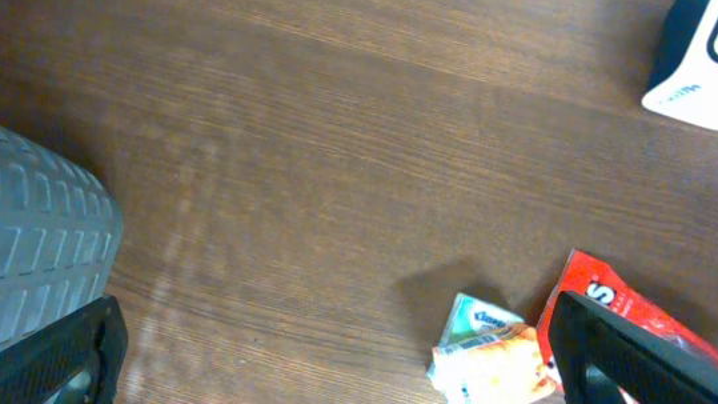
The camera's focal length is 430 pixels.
**Question:** how far till the fingertips are even with the grey ribbed bin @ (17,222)
Give it in cm.
**Answer:** Still 11.8 cm.

**Question:** how far till the fingertips are even with the red packet
Give it in cm.
**Answer:** Still 21.7 cm.

**Question:** The grey ribbed bin, left of the hand or right of it?
**Answer:** Going by the photo, left.

**Question:** Check whether the red packet lies right of the TCP. (yes/no)
**Answer:** Yes

